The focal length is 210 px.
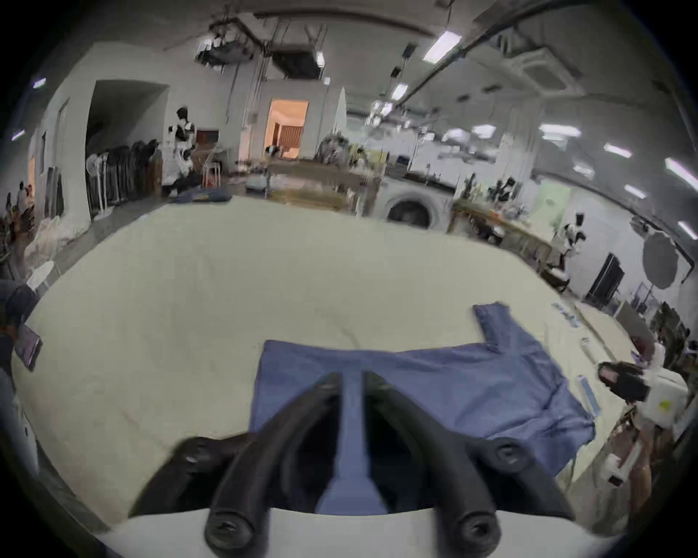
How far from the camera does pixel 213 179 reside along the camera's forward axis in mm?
3259

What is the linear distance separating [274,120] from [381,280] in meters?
6.610

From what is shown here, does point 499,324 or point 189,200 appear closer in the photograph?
point 499,324

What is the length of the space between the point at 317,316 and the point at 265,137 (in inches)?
259.85

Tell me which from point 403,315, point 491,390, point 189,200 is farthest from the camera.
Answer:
point 189,200

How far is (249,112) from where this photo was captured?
4026 mm

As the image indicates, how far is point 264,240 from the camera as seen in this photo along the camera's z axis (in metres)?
0.538

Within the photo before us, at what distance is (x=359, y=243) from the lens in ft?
2.181

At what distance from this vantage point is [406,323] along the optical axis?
387 mm

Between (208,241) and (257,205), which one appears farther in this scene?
(257,205)

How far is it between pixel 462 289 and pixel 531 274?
0.790m

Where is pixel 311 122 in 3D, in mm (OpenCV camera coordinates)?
(-1075, -4453, 4716)

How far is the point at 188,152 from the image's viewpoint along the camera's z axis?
2.288 meters

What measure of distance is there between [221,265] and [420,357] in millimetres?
437

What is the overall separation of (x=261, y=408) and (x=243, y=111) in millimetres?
6437

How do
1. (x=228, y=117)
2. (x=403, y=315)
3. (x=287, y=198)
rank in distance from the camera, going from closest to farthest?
(x=403, y=315) < (x=287, y=198) < (x=228, y=117)

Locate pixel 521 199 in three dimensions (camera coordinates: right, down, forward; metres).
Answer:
(5.509, -2.561, 4.787)

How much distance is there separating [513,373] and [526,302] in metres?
0.438

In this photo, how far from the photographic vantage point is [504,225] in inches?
58.80

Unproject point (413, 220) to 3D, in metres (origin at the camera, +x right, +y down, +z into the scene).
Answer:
(0.501, -0.459, 1.520)

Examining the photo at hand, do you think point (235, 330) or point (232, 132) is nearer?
point (235, 330)

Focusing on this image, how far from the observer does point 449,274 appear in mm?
623

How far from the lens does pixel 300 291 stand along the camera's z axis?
1.300ft
